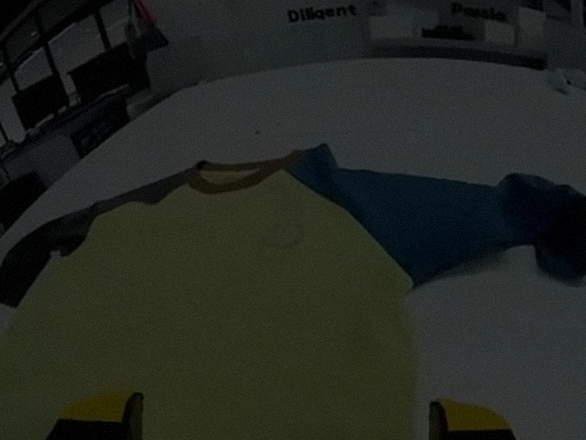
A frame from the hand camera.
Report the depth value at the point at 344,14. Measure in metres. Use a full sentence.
Looking through the camera, the point at 344,14 is about 2.126 metres away.
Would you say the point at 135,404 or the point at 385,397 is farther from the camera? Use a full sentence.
Between the point at 135,404 and the point at 385,397, the greater distance from the camera belongs to the point at 385,397.
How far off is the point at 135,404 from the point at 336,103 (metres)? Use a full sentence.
Going straight from the point at 336,103 to the point at 135,404 covers 0.531 metres.
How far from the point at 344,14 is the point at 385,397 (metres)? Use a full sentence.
The direct distance between the point at 385,397 and the point at 344,14 works out to 2.641 metres.
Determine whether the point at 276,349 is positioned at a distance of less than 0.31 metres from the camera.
yes
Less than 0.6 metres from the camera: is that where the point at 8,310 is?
yes
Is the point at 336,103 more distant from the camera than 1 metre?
no
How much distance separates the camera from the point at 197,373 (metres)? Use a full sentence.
From the viewpoint of this photo, the point at 197,373 is 0.166 metres away.
